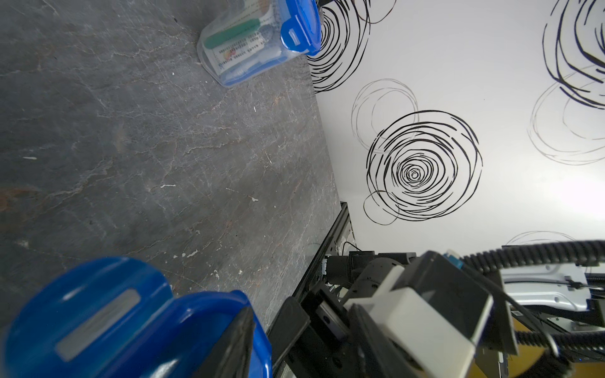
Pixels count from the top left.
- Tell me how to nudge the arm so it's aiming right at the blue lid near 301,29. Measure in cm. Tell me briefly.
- 0 centimeters right and 13 centimeters up to line up with the blue lid near 301,29.
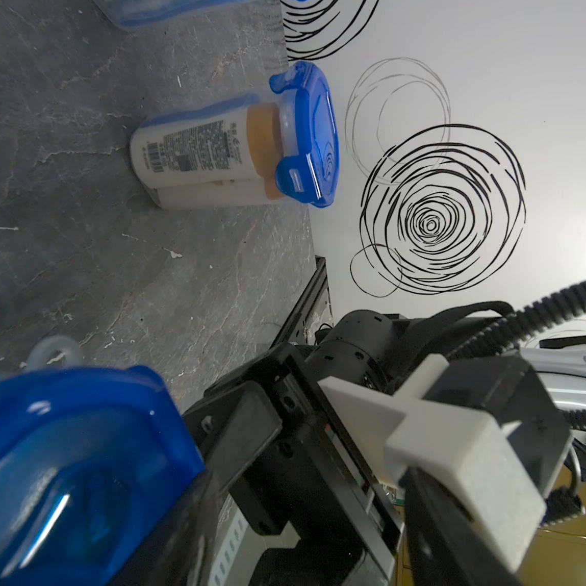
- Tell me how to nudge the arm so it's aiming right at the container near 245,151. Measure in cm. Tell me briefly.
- 4 centimeters left and 6 centimeters up to line up with the container near 245,151.
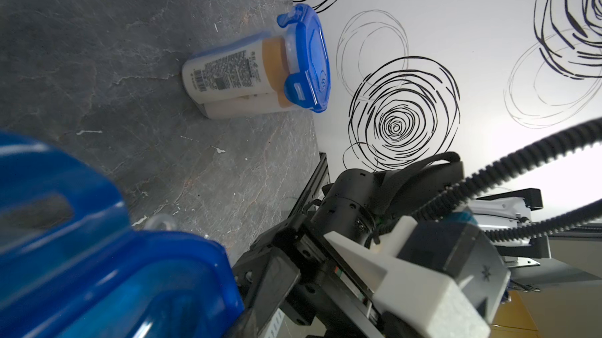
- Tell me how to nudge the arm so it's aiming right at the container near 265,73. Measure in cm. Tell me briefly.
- 5 centimeters left and 8 centimeters up to line up with the container near 265,73.
